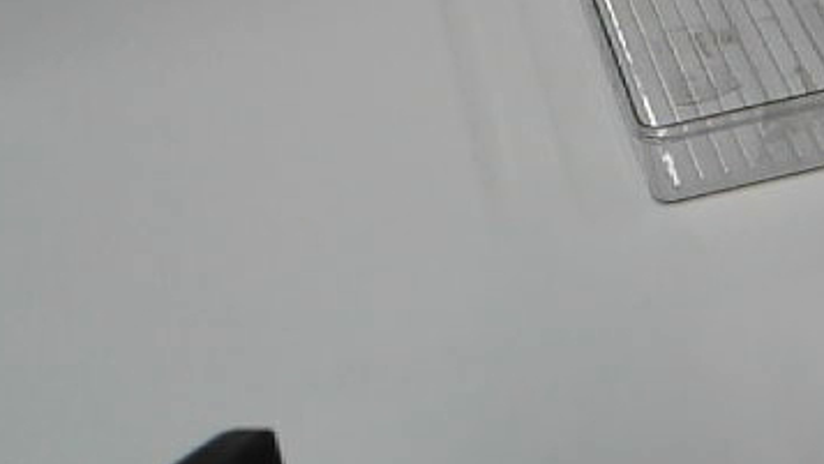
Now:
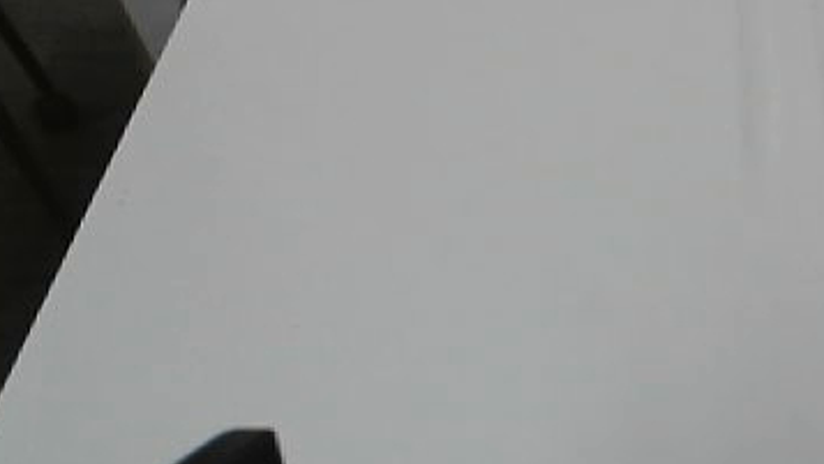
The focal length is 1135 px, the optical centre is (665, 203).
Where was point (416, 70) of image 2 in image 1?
[116, 167]
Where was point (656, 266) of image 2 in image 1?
[414, 317]
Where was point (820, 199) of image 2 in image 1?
[566, 214]
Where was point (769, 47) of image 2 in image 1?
[488, 73]
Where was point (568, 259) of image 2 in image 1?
[320, 330]
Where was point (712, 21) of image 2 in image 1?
[425, 58]
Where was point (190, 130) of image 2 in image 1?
out of view
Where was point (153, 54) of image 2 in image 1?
out of view
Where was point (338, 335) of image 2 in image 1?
out of view
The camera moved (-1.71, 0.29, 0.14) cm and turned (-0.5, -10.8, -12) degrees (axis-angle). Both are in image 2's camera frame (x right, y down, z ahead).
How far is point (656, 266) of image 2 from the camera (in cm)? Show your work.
Same point in image 1: (414, 317)
Lens distortion: small
With the camera's turn undone = (414, 317) rotated by (0.5, 10.8, 12) degrees = (614, 273)
Disparity in x = 614 - 656 = -42 px
Pixels from centre = 614 - 665 = -51 px
Depth = (focal length × move right - pixels from centre × move ahead) / disparity = (1135 × (-1.71) - (-51) × 0.14) / (-42) = (-1940.85 - (-7.14)) / (-42) = -1933.71 / (-42) = 46.0 cm
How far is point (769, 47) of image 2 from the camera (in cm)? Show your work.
Same point in image 1: (488, 73)
Lens distortion: small
With the camera's turn undone = (488, 73) rotated by (0.5, 10.8, 12) degrees = (733, 53)
Disparity in x = 733 - 769 = -36 px
Pixels from centre = 733 - 665 = 68 px
Depth = (focal length × move right - pixels from centre × move ahead) / disparity = (1135 × (-1.71) - 68 × 0.14) / (-36) = (-1940.85 - 9.52) / (-36) = -1950.37 / (-36) = 54.2 cm
